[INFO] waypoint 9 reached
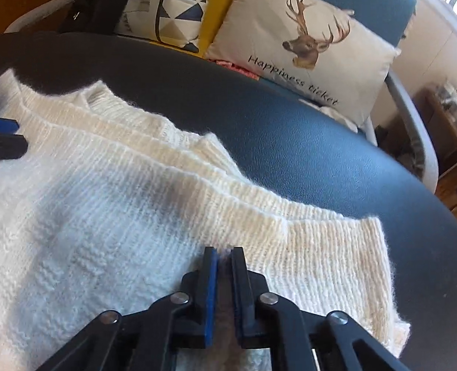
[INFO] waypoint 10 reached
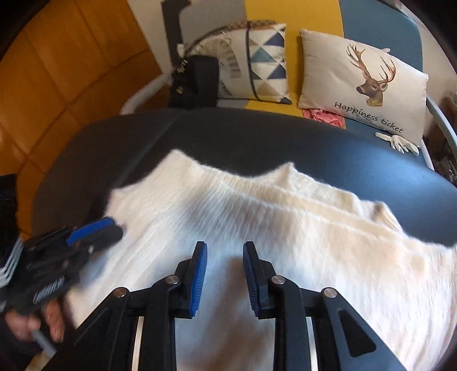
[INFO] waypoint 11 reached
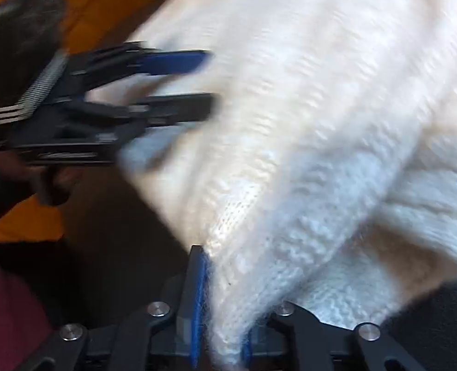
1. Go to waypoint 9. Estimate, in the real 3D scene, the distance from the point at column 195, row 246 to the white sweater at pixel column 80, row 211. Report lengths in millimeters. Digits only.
64
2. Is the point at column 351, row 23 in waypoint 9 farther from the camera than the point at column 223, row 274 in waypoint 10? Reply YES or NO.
YES
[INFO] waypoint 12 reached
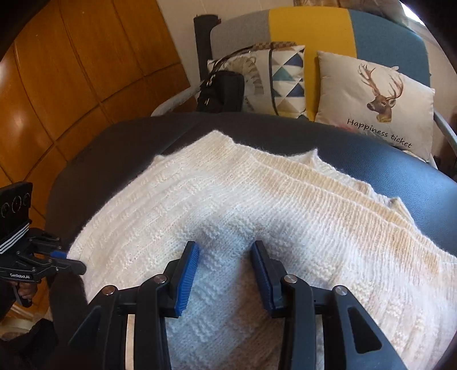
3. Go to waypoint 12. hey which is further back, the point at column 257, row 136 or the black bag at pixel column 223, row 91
black bag at pixel column 223, row 91
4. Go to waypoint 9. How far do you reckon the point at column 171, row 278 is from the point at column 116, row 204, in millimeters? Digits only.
48
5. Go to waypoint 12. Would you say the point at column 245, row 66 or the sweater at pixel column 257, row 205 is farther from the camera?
point at column 245, row 66
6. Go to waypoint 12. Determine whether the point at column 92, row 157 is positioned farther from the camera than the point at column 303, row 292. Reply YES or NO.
YES
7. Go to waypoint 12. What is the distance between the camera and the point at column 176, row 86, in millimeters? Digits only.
1169
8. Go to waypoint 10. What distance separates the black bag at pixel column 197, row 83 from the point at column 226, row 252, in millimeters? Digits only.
580
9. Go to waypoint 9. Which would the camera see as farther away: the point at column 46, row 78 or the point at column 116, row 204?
point at column 46, row 78
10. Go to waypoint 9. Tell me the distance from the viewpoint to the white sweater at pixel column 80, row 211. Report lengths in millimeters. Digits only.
98
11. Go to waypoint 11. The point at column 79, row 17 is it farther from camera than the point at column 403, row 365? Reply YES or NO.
YES
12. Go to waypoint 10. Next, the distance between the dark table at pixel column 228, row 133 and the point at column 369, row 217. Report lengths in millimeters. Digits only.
201
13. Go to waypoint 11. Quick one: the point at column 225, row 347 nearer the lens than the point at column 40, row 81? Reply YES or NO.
YES
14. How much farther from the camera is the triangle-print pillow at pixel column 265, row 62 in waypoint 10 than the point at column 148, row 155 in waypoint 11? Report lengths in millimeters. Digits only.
255
